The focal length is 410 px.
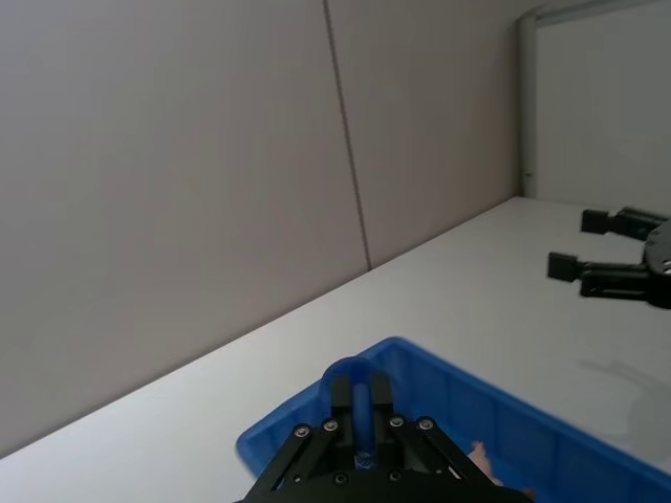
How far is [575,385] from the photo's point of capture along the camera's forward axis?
37.8 cm

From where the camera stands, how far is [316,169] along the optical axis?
0.574 metres

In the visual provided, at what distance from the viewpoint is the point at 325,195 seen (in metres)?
0.593

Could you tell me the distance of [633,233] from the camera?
1.026ft

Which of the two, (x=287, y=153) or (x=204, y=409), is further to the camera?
(x=287, y=153)

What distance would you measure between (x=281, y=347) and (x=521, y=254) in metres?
0.397

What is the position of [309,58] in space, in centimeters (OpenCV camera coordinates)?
(-3.6, -24.4, 53.6)

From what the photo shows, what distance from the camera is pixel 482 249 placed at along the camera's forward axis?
68.4cm

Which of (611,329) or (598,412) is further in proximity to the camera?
(611,329)

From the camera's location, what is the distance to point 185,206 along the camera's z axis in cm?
47.2

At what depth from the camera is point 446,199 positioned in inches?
29.93

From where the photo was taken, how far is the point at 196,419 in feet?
1.379

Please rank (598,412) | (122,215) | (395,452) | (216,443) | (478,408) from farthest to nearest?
(122,215), (216,443), (598,412), (478,408), (395,452)

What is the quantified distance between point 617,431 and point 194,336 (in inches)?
17.43

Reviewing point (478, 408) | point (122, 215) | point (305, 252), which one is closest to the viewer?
point (478, 408)

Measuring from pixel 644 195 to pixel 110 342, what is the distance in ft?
2.687

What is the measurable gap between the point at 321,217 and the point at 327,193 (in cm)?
3.6

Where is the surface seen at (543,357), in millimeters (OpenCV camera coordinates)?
(211, 115, 420)

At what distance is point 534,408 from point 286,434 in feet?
0.580

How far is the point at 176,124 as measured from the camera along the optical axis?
0.450 meters

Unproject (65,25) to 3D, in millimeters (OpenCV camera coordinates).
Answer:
(-251, -203, 378)

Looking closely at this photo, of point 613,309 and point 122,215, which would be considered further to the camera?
point 613,309

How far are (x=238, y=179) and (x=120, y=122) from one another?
0.142m
